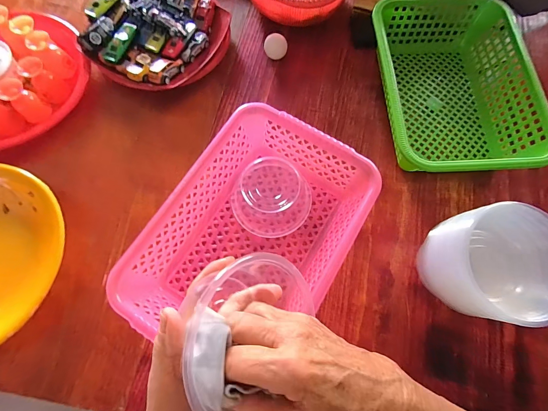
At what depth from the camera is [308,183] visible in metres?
0.43

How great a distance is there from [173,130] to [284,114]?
0.19m

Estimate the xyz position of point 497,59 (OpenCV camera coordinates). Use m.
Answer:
(0.361, -0.236, 0.439)

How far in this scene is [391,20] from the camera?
0.46 m

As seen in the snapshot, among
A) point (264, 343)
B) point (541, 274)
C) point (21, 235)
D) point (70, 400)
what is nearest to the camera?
point (264, 343)

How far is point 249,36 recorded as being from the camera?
0.52m

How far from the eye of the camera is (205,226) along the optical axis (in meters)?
0.42

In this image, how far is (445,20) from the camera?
463 millimetres

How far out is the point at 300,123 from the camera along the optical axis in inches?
14.98

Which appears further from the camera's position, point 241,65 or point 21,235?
point 241,65

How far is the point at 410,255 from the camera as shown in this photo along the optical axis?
399 millimetres

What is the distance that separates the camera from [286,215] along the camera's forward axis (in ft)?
1.38

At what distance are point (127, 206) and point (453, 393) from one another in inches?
19.72

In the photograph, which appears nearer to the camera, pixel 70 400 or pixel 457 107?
pixel 70 400

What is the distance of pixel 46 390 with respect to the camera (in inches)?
14.76

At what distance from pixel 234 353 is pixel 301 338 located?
4.4cm

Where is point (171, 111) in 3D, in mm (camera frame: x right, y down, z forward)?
(-164, -153, 469)

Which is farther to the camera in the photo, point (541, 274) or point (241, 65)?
point (241, 65)

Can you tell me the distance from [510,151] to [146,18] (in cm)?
59.5

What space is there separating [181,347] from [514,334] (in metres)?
0.42

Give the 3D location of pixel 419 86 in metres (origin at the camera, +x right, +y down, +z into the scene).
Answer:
(0.251, -0.206, 0.476)

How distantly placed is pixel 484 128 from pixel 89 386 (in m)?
0.68

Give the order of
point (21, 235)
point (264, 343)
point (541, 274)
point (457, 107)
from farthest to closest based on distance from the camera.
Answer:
point (457, 107) → point (21, 235) → point (541, 274) → point (264, 343)
